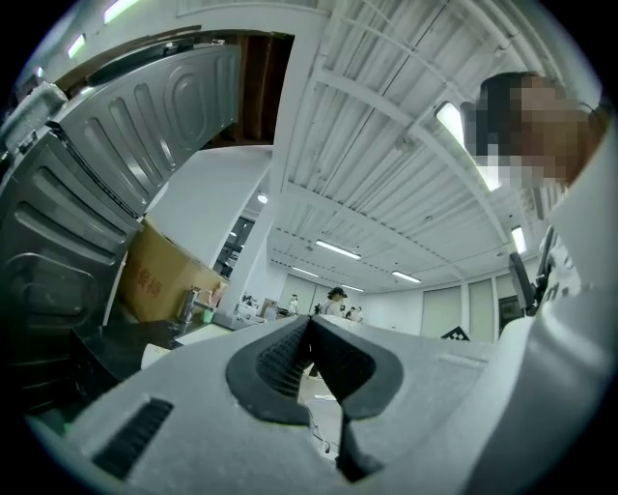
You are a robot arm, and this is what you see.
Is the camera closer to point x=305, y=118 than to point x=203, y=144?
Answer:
No.
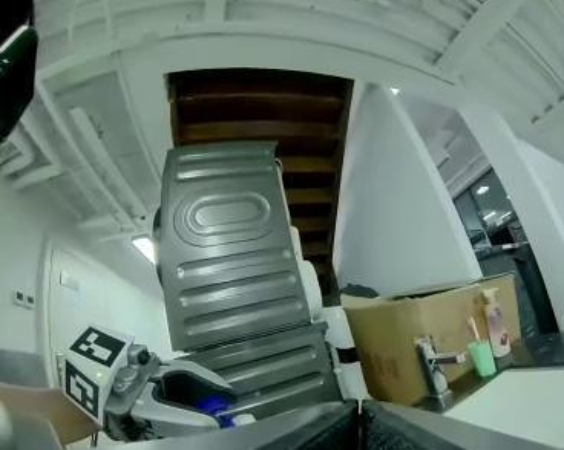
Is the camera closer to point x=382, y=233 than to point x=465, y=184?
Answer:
Yes.
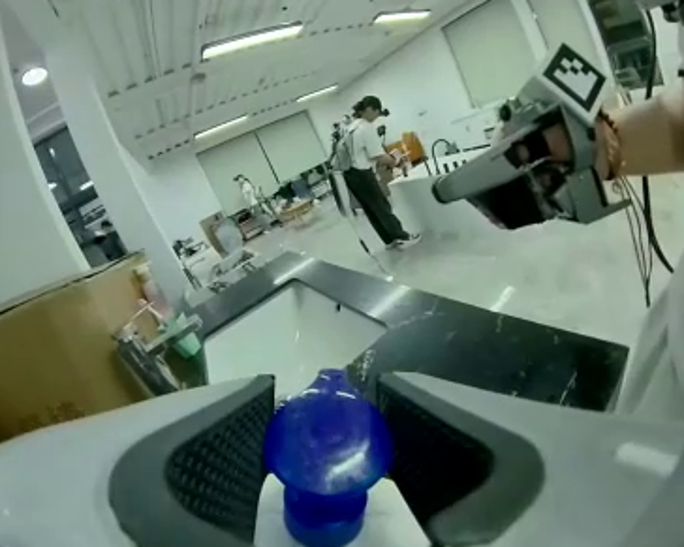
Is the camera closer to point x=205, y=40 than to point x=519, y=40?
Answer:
Yes.
